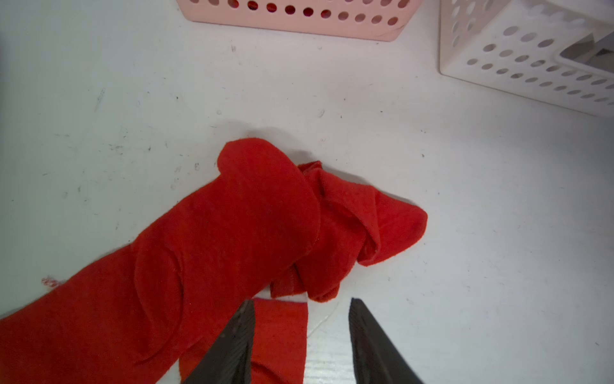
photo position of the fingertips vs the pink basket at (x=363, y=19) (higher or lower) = lower
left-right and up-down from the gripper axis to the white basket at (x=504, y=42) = 15 cm to the right and 11 cm up
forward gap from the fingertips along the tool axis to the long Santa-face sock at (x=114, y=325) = 2 cm
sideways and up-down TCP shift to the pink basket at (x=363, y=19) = 5 cm to the right and 13 cm up
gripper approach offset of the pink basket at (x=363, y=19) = 16 cm
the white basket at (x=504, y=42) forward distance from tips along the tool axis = 13 cm
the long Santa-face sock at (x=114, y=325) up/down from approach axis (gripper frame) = 4 cm down
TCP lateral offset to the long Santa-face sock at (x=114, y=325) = 11 cm to the left
